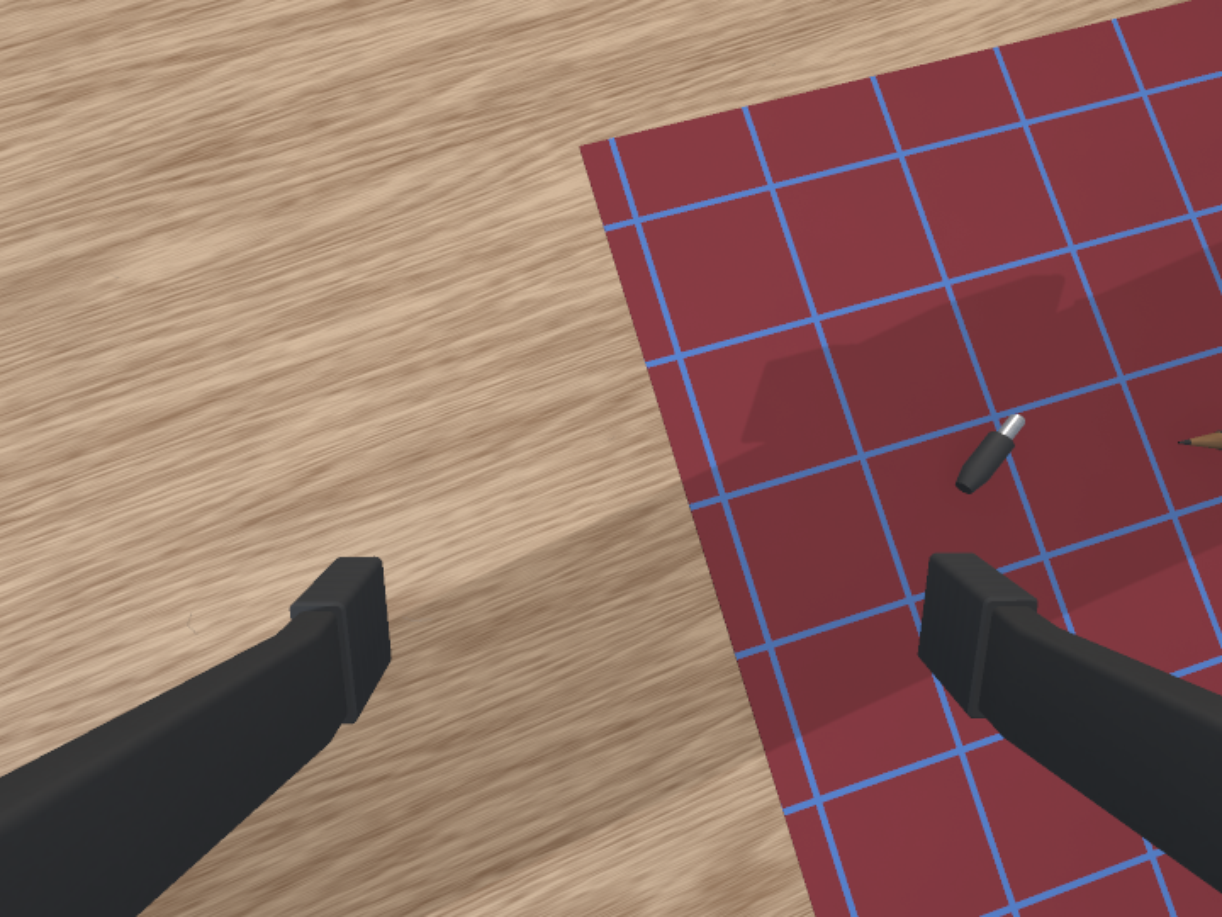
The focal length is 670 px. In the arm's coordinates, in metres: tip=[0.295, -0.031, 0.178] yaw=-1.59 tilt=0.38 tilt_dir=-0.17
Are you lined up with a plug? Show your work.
Plug: at (988, 455)
Spot straight below the gripper: (618, 581)
Offset right in the image: about 0.129 m
Offset up in the image: about 0.041 m
Image right, in the arm's axes = (cos(yaw), sin(yaw)) = (cos(-1.59), sin(-1.59)) = (-0.019, -1.000)
Image up, in the arm's axes = (-sin(yaw), cos(yaw)) = (1.000, -0.019)
Move = offset right * image right + offset up * image up = 0.129 * (-0.019, -1.000) + 0.041 * (1.000, -0.019) = (0.039, -0.130) m
New position = tip + move = (0.295, -0.031) + (0.039, -0.130) = (0.334, -0.161) m
Length of the move = sqrt(0.039^2 + (-0.130)^2) = 0.136 m
Lined up (within 0.02 m)? 0.136 >= 0.02, so no
